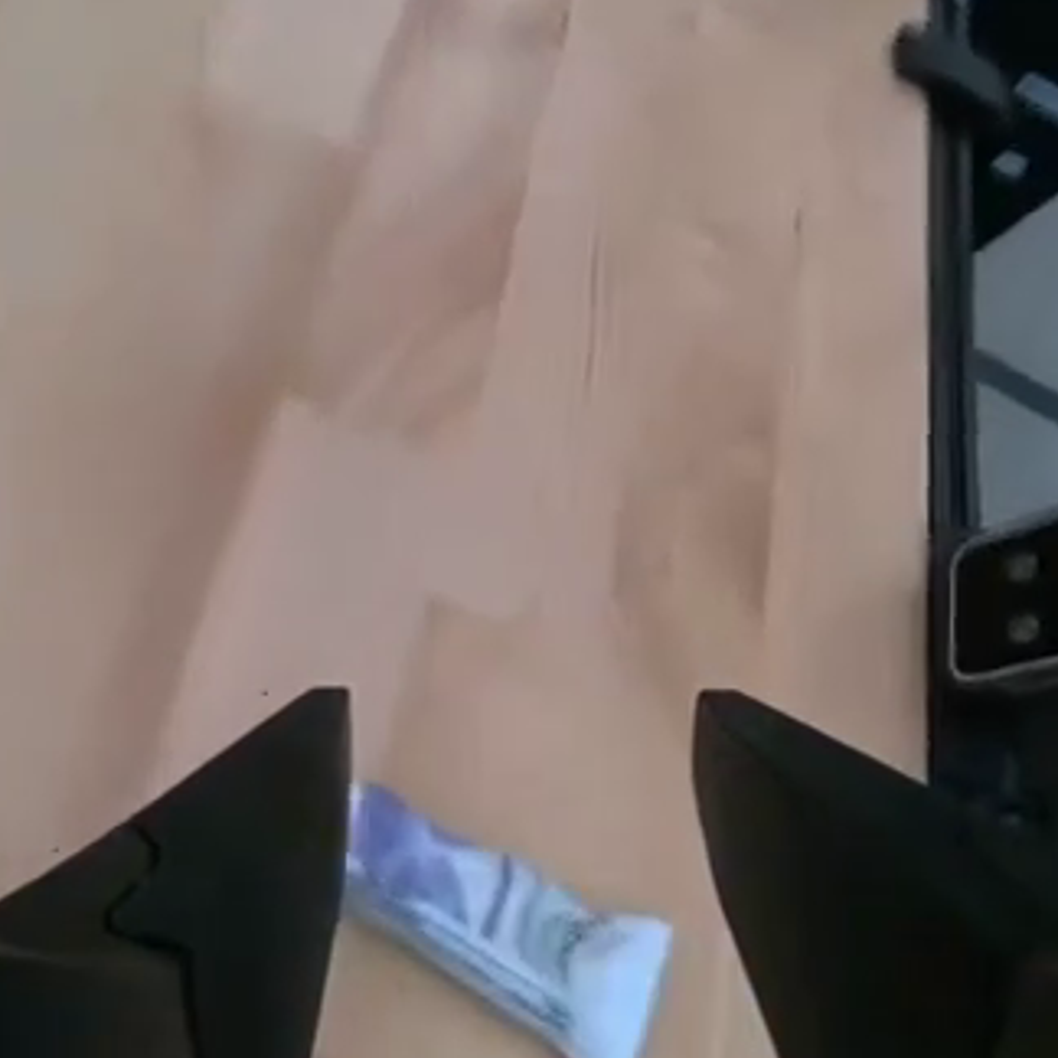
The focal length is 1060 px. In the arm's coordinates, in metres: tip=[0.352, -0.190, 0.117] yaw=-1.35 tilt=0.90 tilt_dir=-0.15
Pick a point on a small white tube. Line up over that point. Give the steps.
Small white tube: at (550, 958)
Going straight down, the gripper lands at: (235, 908)
Error right in the picture ≈ 0.060 m
Error up in the picture ≈ -0.008 m
Picture right, in the arm's axes = (cos(yaw), sin(yaw)) = (cos(-1.35), sin(-1.35)) = (0.219, -0.976)
Picture up, in the arm's axes = (-sin(yaw), cos(yaw)) = (0.976, 0.219)
Move = error right × picture right + error up × picture up = 0.060 × (0.219, -0.976) + (-0.008) × (0.976, 0.219) = (0.005, -0.060) m
New position = tip + move = (0.352, -0.190) + (0.005, -0.060) = (0.357, -0.250) m
Distance to move = √(0.005² + (-0.060)²) = 0.060 m
Lined up already (within 0.02 m)? 0.060 ≥ 0.02, so no
